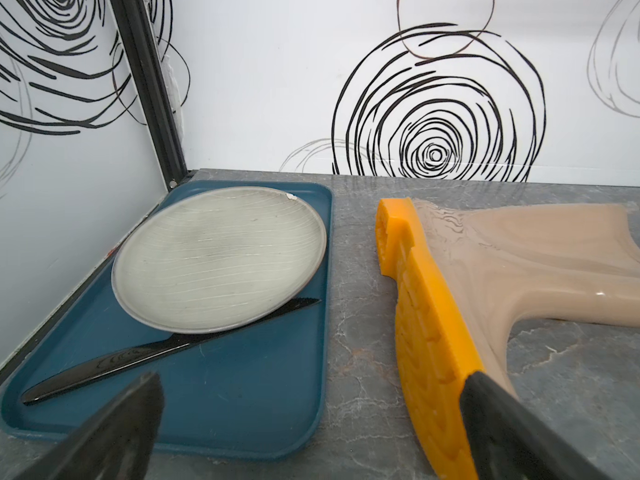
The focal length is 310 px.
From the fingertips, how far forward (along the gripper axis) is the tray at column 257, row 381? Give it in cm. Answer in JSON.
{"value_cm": 8.4}
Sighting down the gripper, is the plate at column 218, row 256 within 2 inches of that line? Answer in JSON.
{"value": false}
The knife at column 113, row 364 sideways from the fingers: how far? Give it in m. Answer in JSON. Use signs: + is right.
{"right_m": -0.149}
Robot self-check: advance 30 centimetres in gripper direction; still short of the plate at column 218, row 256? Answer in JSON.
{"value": false}
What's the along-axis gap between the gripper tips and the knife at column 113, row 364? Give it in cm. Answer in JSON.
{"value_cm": 9.4}
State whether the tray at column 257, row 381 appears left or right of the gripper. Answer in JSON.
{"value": "left"}
